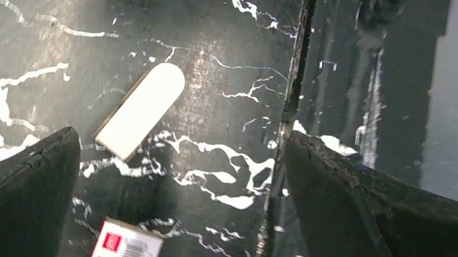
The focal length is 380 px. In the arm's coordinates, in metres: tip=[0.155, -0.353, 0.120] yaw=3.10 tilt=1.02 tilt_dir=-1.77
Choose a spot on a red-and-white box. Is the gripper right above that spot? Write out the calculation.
Red-and-white box: at (125, 251)
Where the gripper would land: (145, 138)
Error right in the image ≈ -0.013 m
Error up in the image ≈ -0.069 m
Image right, in the arm's axes = (cos(yaw), sin(yaw)) = (cos(3.10), sin(3.10)) = (-0.999, 0.042)
Image up, in the arm's axes = (-sin(yaw), cos(yaw)) = (-0.042, -0.999)
Move = error right * image right + error up * image up = -0.013 * (-0.999, 0.042) + (-0.069) * (-0.042, -0.999) = (0.016, 0.068) m
Goal = tip + move = (0.155, -0.353) + (0.016, 0.068) = (0.171, -0.285) m
Length of the move = sqrt(0.016^2 + 0.068^2) = 0.070 m
Lined up (within 0.02 m)? 0.070 >= 0.02, so no
